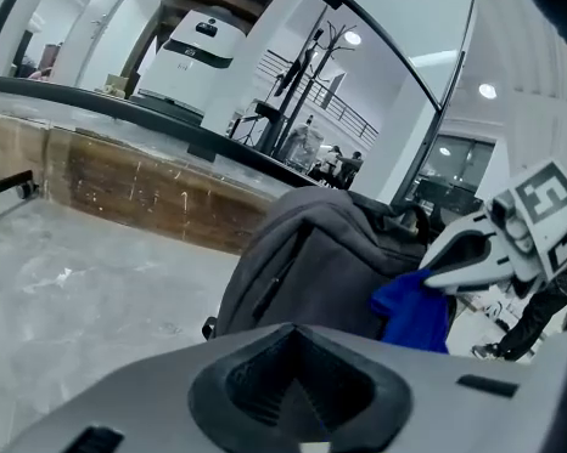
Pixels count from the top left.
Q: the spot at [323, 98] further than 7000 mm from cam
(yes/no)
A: No
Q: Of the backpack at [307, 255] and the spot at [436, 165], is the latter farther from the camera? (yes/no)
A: Yes
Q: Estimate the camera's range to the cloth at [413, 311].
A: I'd estimate 162 mm.
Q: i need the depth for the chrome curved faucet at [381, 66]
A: I can't answer that: there isn't a chrome curved faucet in the photo.
